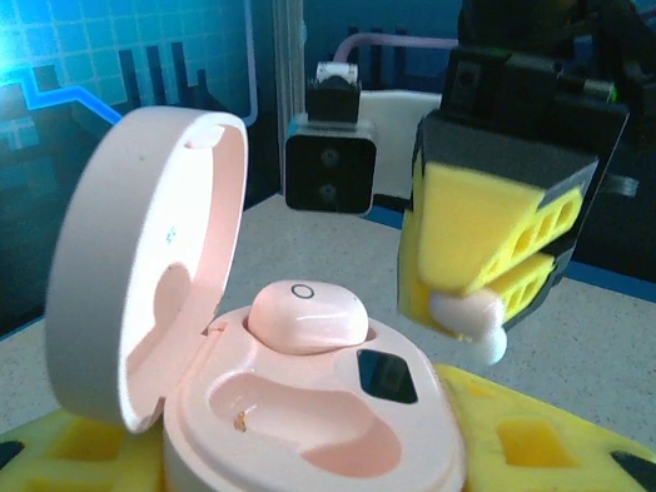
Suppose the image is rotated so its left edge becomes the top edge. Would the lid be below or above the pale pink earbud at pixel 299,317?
Above

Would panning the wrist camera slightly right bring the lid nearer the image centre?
No

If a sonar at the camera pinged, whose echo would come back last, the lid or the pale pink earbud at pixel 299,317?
The pale pink earbud

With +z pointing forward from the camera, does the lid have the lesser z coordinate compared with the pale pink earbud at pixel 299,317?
Yes

